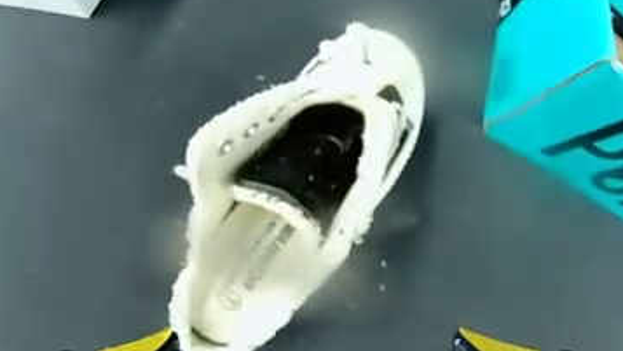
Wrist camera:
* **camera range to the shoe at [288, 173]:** 19.9 cm
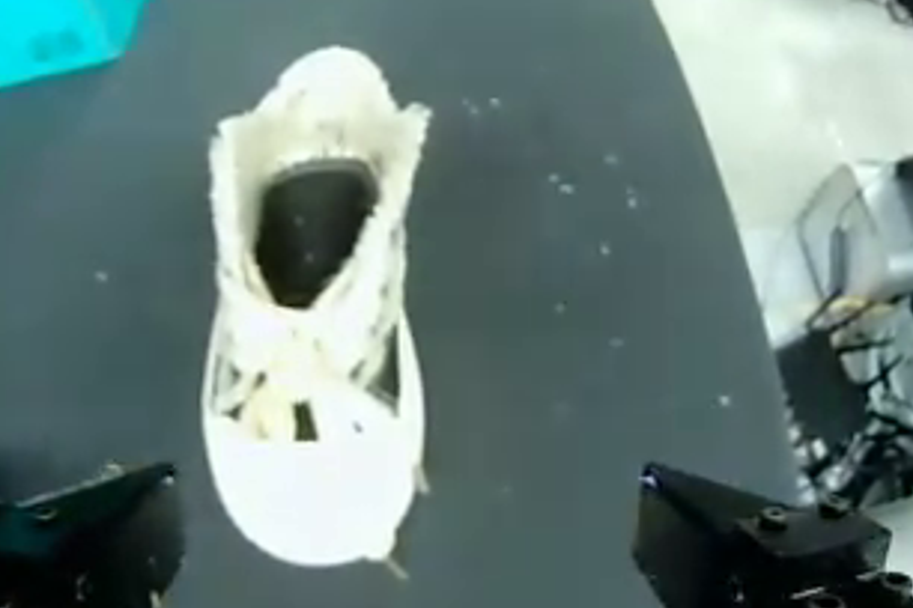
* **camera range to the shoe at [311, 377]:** 23.0 cm
